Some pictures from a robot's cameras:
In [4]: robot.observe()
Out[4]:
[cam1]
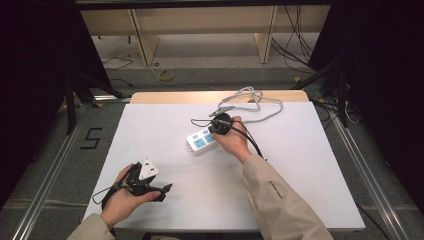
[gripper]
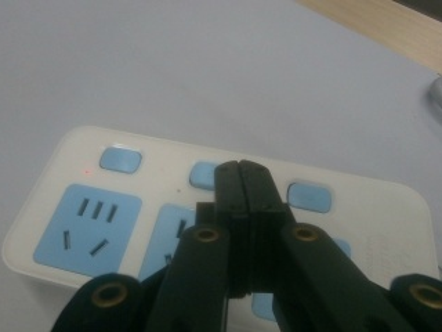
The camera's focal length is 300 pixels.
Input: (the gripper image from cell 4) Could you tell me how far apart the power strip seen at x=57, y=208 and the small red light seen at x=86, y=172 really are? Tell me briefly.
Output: Somewhere around 0.019 meters.
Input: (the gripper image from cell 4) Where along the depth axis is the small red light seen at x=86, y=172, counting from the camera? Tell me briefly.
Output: 0.131 meters from the camera.
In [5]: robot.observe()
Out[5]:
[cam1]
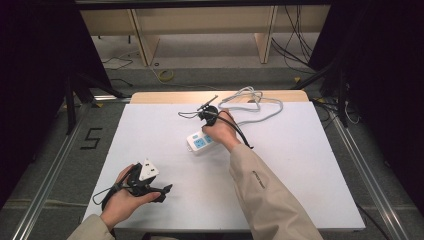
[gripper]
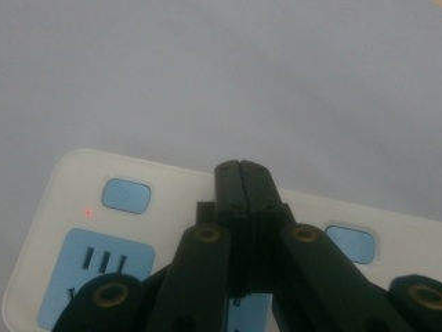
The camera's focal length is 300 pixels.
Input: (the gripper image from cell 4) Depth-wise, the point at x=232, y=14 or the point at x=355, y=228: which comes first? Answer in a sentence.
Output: It looks like the point at x=355, y=228 is nearer.
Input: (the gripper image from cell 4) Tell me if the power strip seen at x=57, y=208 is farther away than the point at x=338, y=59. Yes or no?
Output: no
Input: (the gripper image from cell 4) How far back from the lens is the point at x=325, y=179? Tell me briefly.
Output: Close to 0.134 meters.
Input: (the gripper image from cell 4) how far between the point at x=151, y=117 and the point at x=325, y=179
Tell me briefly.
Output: Just about 0.109 meters.
